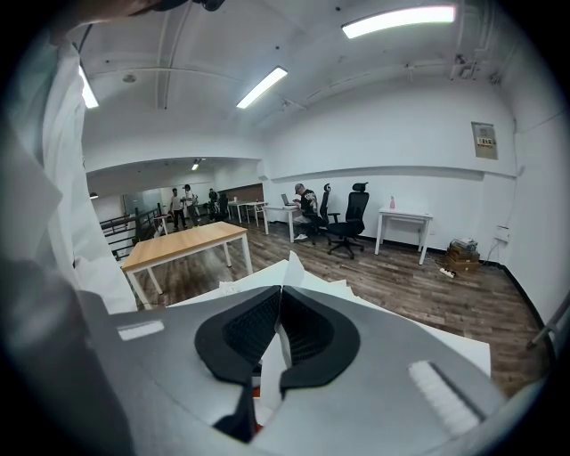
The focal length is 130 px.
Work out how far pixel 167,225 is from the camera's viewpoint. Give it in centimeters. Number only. 396
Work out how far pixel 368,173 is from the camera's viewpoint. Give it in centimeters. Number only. 193
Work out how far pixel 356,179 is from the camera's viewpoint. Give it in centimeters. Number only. 210
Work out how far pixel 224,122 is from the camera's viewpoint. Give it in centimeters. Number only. 249
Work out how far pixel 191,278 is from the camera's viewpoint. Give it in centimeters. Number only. 155
